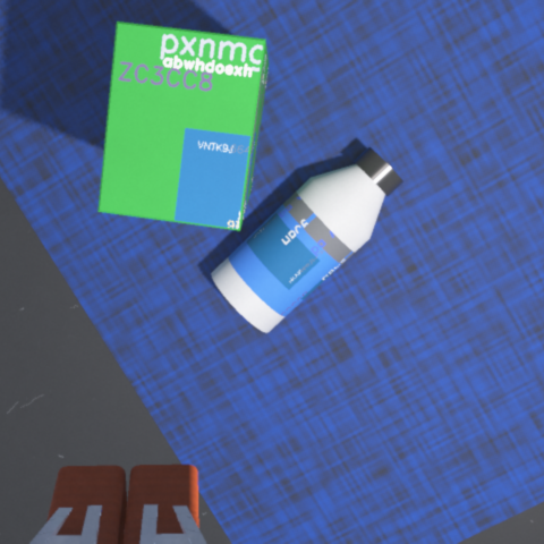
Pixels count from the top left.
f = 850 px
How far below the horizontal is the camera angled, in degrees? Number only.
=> 79
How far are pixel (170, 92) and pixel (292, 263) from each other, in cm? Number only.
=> 19.4
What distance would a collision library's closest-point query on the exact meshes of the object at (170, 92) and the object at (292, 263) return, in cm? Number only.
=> 2.1
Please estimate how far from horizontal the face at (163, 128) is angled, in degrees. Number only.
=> 0
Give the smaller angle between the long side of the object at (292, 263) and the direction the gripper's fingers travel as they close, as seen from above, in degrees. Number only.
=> 44
